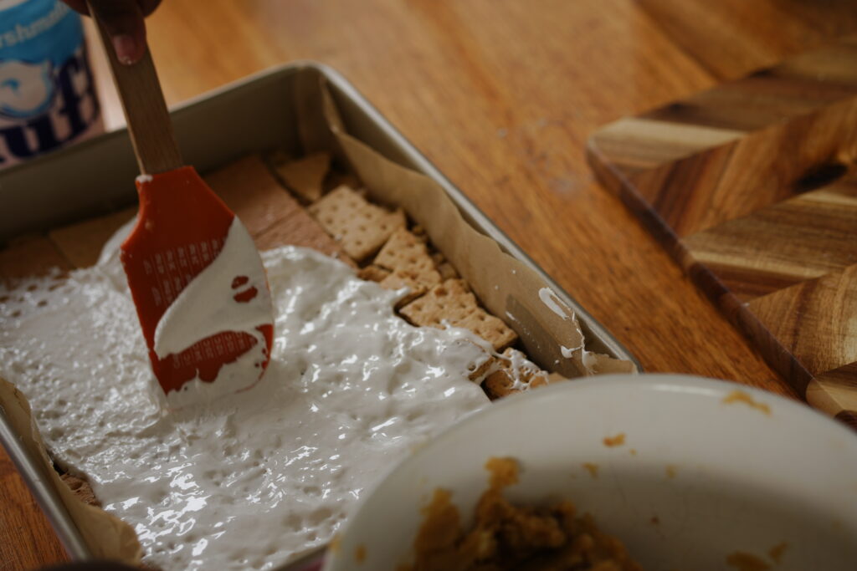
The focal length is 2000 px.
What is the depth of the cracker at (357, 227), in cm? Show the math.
Endpoints: (332, 190), (383, 245)
True size ≈ 3.7 cm
Apparent size = √((383 - 332)² + (245 - 190)²) = 75 px
Distance from the camera = focal length × true size / apparent size = 2000 × 3.7 / 75 = 98.7 cm
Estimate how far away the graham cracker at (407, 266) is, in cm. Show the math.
Endpoints: (395, 231), (426, 292)
True size ≈ 3.3 cm
Apparent size = √((426 - 395)² + (292 - 231)²) = 68 px
Distance from the camera = focal length × true size / apparent size = 2000 × 3.3 / 68 = 97.1 cm
